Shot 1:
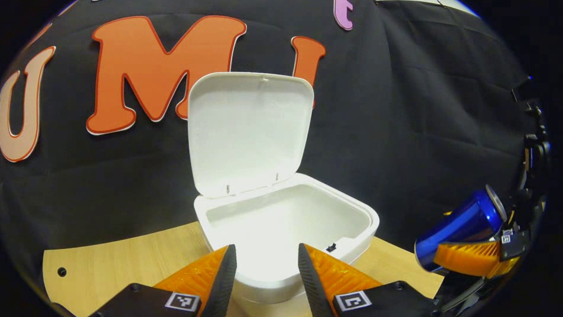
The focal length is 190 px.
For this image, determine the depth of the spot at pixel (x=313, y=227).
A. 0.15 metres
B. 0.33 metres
B
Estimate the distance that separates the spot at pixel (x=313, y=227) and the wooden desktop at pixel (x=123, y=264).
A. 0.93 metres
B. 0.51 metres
B
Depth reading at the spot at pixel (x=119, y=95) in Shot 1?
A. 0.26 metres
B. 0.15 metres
A
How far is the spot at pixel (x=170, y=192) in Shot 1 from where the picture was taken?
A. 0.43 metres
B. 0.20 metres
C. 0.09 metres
A
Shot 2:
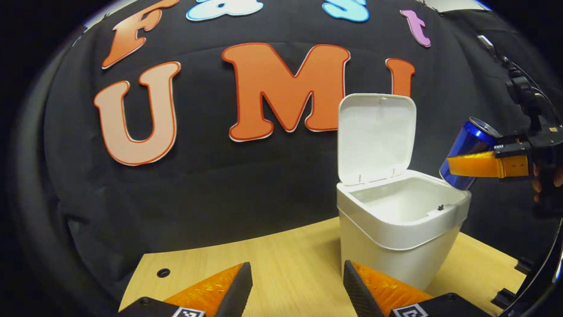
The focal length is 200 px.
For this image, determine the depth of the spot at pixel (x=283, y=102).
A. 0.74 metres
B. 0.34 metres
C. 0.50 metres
C
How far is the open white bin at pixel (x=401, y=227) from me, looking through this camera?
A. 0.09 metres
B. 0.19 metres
B
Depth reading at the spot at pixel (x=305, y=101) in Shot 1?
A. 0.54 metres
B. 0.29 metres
B
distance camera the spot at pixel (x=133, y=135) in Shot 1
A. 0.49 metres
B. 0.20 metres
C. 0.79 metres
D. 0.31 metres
D
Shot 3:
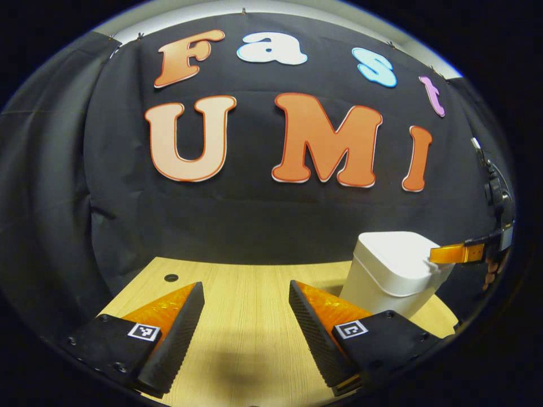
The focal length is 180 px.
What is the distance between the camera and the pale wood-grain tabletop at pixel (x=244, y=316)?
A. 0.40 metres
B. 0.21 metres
A
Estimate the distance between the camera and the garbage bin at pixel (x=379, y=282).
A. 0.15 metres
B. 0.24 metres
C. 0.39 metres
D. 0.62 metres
B
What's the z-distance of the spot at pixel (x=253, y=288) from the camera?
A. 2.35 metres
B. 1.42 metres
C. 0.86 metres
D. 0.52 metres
D
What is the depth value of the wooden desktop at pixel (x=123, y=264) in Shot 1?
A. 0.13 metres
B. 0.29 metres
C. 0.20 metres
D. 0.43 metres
B
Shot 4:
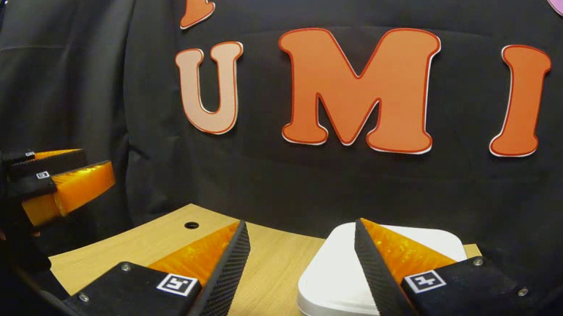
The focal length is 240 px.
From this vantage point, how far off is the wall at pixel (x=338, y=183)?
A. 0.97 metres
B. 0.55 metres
B
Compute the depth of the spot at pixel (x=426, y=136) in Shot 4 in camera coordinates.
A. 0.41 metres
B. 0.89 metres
A
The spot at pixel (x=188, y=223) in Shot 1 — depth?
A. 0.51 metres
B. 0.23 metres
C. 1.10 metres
A
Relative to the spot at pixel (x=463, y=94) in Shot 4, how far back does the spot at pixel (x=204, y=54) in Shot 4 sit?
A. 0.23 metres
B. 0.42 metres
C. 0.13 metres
A
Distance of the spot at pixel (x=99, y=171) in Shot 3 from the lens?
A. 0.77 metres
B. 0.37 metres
B
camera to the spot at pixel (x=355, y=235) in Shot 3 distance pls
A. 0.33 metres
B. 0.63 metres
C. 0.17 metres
B
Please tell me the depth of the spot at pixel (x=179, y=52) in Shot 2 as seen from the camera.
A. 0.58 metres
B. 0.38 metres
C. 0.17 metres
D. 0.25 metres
B
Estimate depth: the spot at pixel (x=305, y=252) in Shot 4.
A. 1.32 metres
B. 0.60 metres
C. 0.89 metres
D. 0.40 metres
B
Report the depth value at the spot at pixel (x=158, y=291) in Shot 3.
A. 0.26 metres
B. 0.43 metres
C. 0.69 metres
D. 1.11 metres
B
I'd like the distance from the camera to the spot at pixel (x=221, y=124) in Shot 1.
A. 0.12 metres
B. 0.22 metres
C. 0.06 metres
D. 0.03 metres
B
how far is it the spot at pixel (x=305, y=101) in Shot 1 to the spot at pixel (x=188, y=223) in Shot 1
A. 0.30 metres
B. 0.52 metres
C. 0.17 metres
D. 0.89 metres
B
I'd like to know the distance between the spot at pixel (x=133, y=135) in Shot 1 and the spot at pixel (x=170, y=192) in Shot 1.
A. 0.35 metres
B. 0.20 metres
B
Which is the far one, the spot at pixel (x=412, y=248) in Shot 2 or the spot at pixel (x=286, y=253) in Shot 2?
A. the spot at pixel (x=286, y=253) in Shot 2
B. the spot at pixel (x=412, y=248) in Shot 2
A
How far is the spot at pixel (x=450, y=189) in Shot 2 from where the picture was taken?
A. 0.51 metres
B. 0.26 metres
B
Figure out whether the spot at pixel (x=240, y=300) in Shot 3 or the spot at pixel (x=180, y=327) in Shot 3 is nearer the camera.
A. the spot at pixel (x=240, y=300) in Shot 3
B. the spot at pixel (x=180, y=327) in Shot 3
B
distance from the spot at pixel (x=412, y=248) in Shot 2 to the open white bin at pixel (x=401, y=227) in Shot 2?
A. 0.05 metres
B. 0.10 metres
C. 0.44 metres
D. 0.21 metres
A
